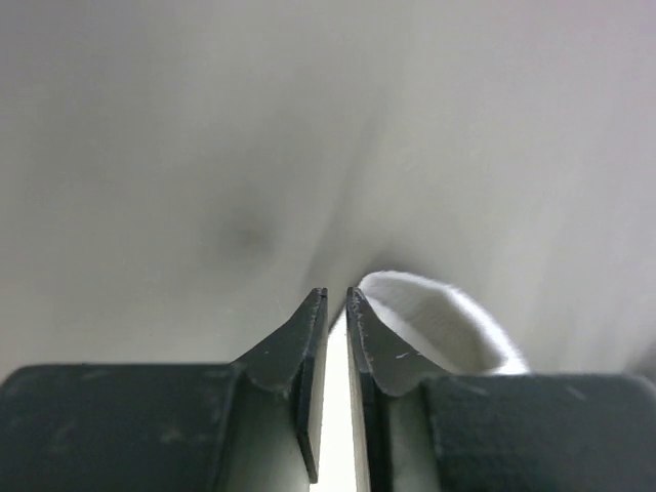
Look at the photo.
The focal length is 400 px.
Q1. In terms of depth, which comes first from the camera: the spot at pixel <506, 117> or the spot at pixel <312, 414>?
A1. the spot at pixel <312, 414>

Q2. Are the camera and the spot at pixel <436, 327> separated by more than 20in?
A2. no

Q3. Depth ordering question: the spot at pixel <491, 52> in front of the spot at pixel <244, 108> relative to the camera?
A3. no

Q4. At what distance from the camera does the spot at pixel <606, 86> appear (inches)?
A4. 12.1in

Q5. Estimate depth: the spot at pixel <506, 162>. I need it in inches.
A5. 10.1in

